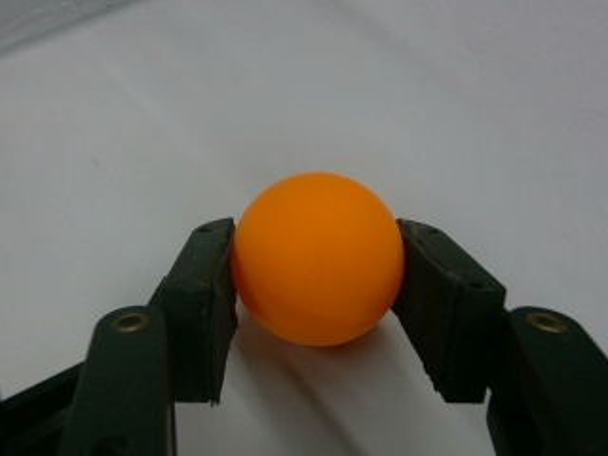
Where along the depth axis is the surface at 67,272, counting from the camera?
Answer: Around 114 millimetres.
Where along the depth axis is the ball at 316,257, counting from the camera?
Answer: Around 70 millimetres.
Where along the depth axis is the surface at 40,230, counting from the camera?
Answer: Around 120 millimetres.
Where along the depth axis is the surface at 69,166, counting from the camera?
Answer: Around 132 millimetres.
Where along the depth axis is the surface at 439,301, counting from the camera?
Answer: Around 74 millimetres.
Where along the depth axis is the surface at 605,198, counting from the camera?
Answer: Around 148 millimetres.
